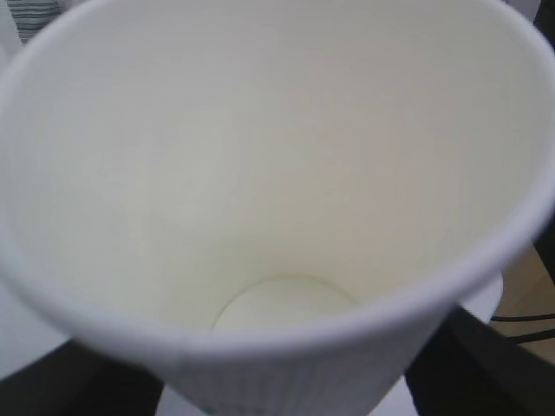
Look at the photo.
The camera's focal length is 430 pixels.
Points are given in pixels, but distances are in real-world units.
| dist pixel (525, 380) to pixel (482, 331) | 1.3cm |
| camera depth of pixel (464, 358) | 7.7cm |
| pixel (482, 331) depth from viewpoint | 8.1cm |
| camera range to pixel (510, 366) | 7.2cm |
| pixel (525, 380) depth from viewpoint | 6.9cm |
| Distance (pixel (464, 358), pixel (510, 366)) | 0.8cm |
